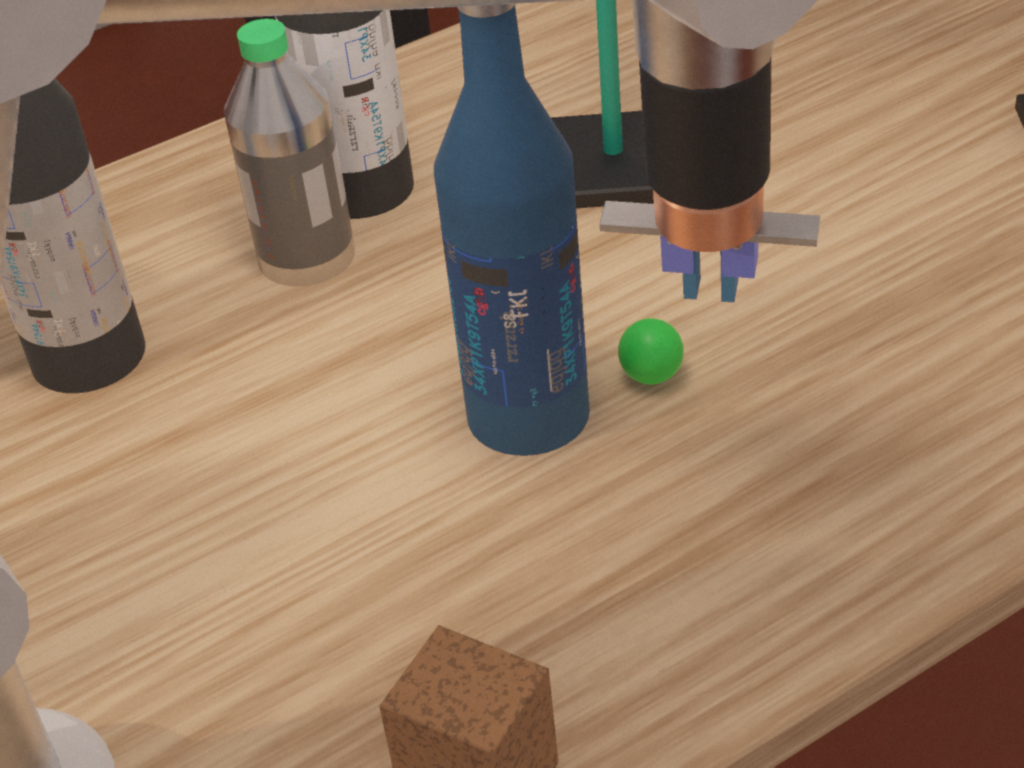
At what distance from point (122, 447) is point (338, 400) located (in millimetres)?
136

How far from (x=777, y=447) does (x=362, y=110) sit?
1.219 feet

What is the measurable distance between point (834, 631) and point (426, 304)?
0.373 m

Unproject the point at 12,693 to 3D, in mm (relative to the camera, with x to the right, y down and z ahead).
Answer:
(-224, 139, 758)

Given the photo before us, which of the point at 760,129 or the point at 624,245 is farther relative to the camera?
the point at 624,245

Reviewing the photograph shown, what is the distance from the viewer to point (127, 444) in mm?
1049

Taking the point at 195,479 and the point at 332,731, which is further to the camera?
the point at 195,479

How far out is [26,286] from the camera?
1.031 meters

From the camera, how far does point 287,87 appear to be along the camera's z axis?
1.067 meters

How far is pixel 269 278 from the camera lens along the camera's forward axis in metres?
1.160

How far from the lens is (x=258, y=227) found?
1.130 m

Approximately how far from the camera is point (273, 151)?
107.8cm

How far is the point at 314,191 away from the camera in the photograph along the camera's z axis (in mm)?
1107

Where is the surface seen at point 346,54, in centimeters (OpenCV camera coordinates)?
(-10.9, -21.8, 111.6)

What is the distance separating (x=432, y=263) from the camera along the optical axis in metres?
1.160

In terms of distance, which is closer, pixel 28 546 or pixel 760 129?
pixel 760 129

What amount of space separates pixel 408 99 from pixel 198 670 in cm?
55.9
